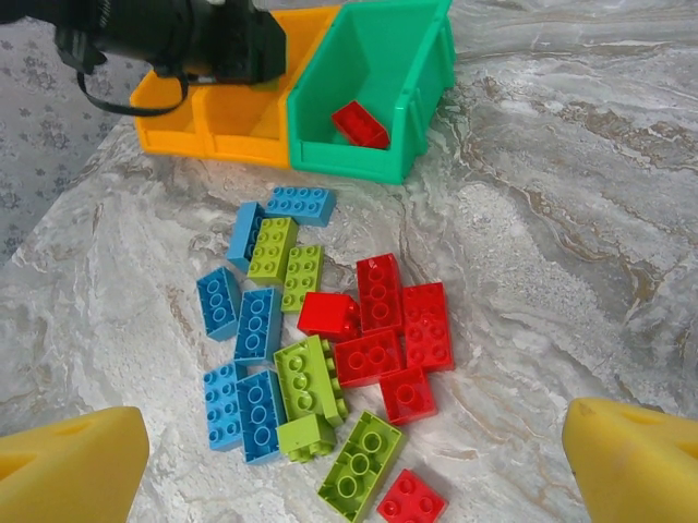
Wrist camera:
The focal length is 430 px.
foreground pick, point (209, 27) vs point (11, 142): point (209, 27)
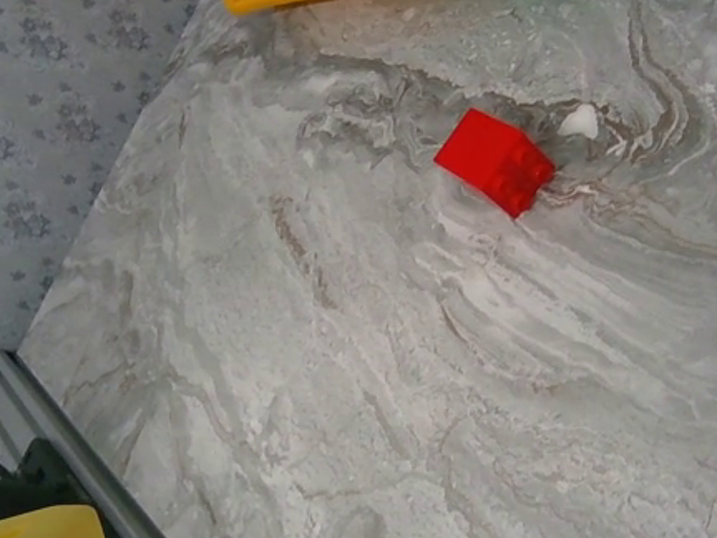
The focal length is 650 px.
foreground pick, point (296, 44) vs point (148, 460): point (148, 460)
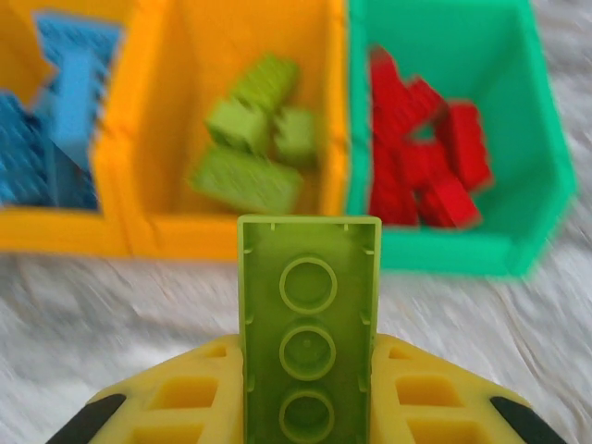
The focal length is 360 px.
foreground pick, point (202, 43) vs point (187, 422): point (187, 422)
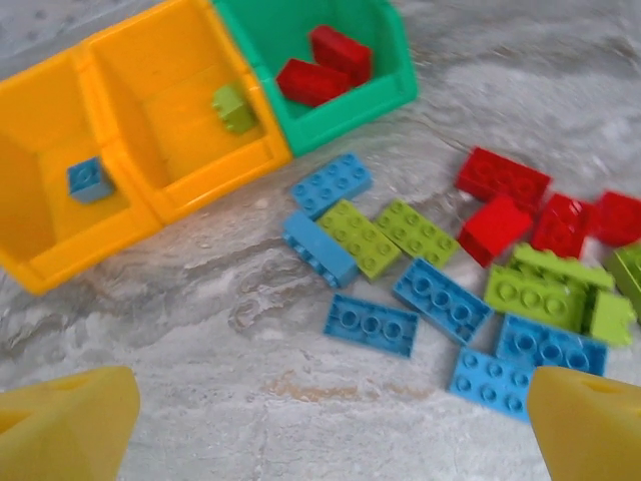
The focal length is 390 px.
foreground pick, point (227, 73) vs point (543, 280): point (543, 280)
